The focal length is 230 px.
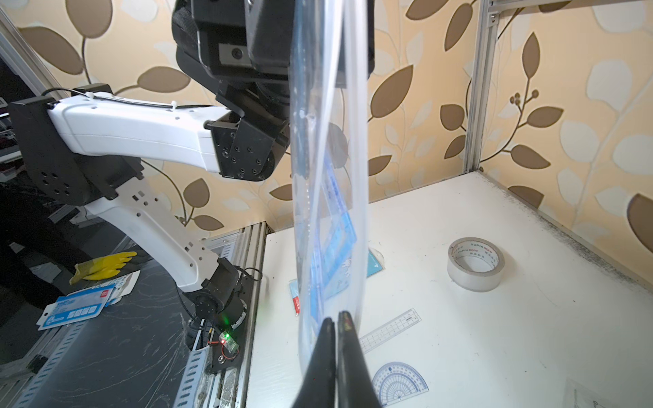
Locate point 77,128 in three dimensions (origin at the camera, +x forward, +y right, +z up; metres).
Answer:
(0.236, -0.264, 0.068)

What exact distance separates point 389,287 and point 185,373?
0.44 metres

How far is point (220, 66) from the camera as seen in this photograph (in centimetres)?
13.6

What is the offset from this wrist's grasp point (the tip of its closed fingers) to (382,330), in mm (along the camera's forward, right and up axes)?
(332, 94, -178)

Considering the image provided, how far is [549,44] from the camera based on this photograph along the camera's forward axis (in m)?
0.47

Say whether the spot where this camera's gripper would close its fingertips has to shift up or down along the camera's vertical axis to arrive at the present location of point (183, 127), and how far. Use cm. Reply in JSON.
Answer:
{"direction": "up", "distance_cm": 11.8}

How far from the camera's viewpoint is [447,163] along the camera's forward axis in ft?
2.60

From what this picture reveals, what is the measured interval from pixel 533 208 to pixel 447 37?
471 millimetres

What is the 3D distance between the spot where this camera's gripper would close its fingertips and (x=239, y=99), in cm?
19.6

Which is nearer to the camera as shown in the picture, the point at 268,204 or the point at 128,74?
the point at 128,74

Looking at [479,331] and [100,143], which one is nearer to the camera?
[100,143]

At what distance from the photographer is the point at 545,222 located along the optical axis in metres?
0.53

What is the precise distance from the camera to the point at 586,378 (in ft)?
1.03

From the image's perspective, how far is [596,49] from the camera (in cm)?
40.0

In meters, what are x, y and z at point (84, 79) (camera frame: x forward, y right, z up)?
(0.524, -0.571, 0.257)

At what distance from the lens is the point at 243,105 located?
211mm

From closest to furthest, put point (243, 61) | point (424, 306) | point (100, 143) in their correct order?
point (243, 61) → point (100, 143) → point (424, 306)

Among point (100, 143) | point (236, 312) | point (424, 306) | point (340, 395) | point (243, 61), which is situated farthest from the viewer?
point (236, 312)

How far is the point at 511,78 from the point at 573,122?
183mm

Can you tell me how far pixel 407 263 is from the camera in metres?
0.53

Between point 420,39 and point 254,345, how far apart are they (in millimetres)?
778

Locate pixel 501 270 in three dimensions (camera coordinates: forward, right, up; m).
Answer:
(0.420, 0.312, -0.122)

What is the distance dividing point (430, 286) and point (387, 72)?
51.0cm

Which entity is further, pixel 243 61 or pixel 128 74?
pixel 128 74

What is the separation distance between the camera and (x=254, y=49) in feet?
0.35

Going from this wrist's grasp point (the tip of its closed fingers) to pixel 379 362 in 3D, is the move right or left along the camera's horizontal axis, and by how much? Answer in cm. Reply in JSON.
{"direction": "right", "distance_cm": 8.0}

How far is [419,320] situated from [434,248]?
17.9 centimetres
